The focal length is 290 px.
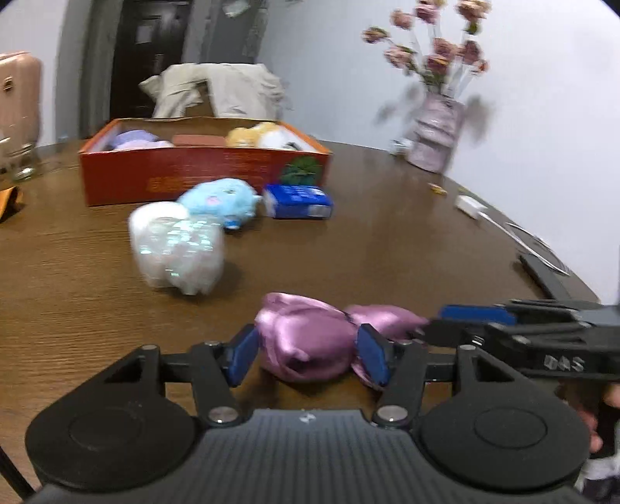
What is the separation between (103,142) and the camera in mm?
315

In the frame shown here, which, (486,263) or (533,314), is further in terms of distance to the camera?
(486,263)

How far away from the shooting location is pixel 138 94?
3.362 m

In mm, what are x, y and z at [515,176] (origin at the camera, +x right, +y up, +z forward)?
(553, 220, 608)

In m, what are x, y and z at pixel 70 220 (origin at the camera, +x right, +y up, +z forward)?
(-0.278, 0.045, 0.249)

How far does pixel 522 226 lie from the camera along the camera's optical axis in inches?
24.03

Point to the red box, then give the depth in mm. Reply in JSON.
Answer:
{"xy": [201, 170], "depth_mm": 317}

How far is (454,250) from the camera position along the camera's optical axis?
384mm

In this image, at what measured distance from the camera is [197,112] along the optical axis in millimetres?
1009

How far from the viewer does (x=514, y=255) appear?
435 mm

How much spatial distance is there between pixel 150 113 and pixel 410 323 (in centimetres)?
488.2

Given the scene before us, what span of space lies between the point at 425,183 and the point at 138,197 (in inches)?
24.34

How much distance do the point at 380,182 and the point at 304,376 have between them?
49.5 centimetres

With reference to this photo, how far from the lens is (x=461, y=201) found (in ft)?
1.792

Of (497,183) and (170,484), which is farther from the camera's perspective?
(497,183)

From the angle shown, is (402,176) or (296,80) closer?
(402,176)

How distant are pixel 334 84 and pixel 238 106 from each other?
588 mm

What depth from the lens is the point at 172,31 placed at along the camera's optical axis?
9.700ft
